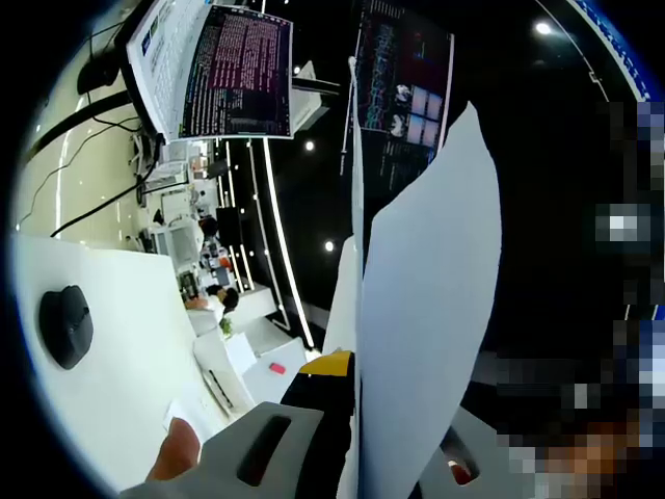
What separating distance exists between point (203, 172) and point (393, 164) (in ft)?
11.095

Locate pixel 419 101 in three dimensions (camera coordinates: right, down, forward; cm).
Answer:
(18.7, -41.2, 48.0)

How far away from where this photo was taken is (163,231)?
1.715 meters

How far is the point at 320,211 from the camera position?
339.5 cm

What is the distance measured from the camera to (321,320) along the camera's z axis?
414.7cm

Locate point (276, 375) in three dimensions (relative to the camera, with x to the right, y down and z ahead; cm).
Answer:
(-48.6, 81.4, 119.9)

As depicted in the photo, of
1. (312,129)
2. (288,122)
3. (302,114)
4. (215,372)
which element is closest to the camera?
(288,122)

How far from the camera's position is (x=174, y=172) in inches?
90.52

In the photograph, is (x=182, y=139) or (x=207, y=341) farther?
(x=207, y=341)

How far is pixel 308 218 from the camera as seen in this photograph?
3.670 meters

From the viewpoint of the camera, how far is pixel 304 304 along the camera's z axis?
4.457 metres

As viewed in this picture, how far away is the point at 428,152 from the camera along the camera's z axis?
1.894 feet

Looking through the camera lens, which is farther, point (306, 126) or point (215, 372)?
point (306, 126)

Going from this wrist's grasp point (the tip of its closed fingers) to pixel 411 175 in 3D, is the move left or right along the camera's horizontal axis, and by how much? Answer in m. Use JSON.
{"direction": "right", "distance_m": 0.180}

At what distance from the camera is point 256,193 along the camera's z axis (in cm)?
507.2

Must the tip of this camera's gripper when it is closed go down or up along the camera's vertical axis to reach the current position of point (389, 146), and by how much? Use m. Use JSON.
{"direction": "up", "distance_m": 0.324}

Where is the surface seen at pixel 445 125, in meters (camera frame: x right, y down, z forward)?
(0.290, -0.389, 0.551)

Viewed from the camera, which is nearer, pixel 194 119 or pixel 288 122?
pixel 194 119

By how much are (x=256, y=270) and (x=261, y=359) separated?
5517mm

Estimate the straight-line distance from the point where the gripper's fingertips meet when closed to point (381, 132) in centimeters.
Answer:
51.3

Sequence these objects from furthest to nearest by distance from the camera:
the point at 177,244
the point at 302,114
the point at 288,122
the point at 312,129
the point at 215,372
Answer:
the point at 312,129
the point at 302,114
the point at 177,244
the point at 215,372
the point at 288,122

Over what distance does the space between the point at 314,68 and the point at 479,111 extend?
237.7 cm

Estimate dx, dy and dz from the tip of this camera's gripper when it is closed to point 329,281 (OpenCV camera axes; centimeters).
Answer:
(-36.1, 45.9, 353.1)

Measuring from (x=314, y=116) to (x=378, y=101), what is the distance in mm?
2794

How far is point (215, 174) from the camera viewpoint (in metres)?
2.798

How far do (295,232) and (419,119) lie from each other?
3.757 m

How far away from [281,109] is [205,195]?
6.778 m
